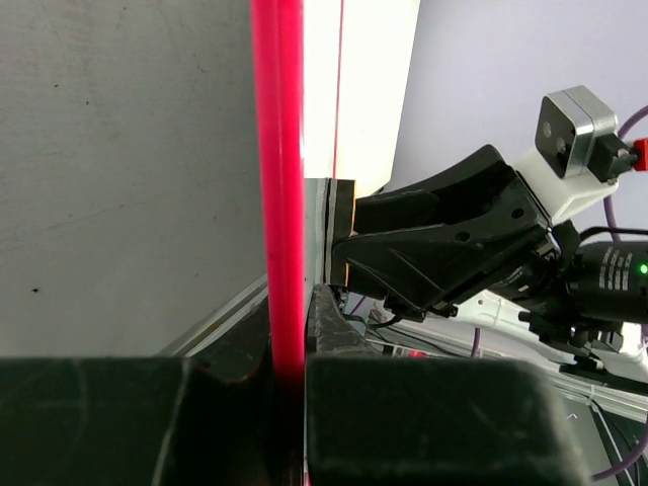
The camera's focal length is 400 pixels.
point (491, 133) z-depth: 70 centimetres
distance from point (588, 163) to point (491, 133): 51 centimetres
point-to-point distance point (576, 153)–point (427, 342): 68 centimetres
